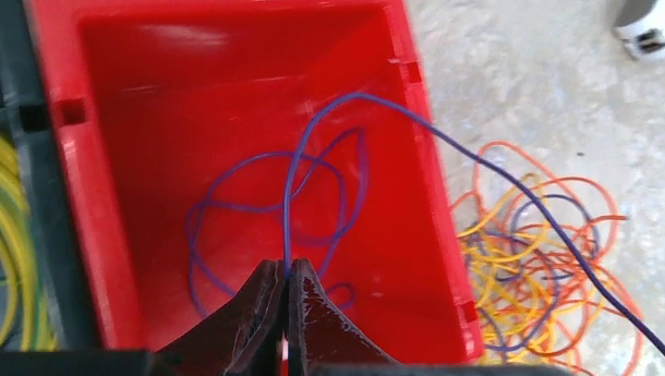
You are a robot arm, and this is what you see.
The surface at x=439, y=206 lies at roughly 0.17 meters from the camera.
Of the surface at x=177, y=64 and the surface at x=621, y=281, the camera is closer to the surface at x=177, y=64.
The z-distance from the camera to the surface at x=428, y=192 is 0.17 meters.
The distance between the lens and the surface at x=508, y=64 is 0.30 meters.
The distance from the camera to the surface at x=448, y=227 is 0.17 meters.
From the look of it, the surface at x=499, y=37 is 0.30 meters from the camera.
